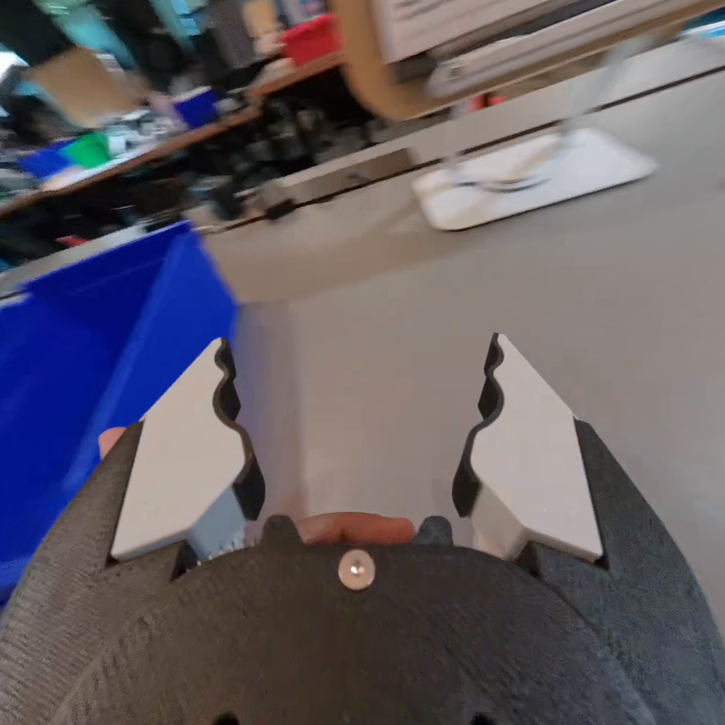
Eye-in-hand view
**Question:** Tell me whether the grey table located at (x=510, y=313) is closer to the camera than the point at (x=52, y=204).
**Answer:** Yes

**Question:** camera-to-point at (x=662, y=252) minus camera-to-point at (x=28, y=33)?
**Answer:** Around -89.6 cm

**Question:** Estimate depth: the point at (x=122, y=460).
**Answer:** Around 7.3 cm

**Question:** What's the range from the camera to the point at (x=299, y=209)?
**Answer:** Around 51.2 cm

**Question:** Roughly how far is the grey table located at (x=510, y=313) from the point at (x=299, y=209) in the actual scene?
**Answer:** Around 40.8 cm

